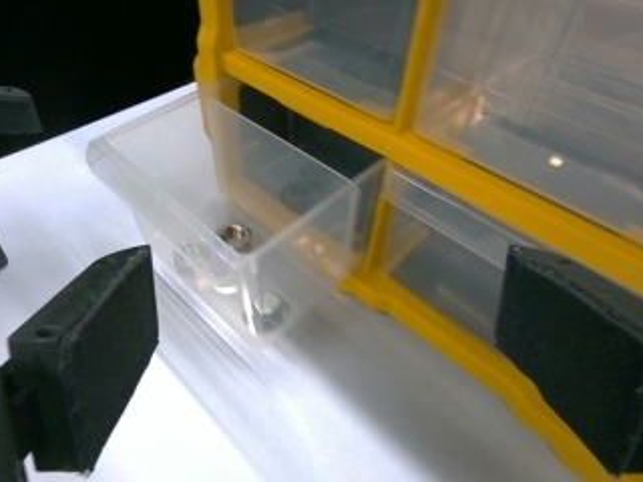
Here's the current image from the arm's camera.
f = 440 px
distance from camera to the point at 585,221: 163 mm.
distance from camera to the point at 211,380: 238 mm.
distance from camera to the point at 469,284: 224 mm.
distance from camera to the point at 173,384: 234 mm.
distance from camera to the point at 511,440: 227 mm.
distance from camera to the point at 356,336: 263 mm.
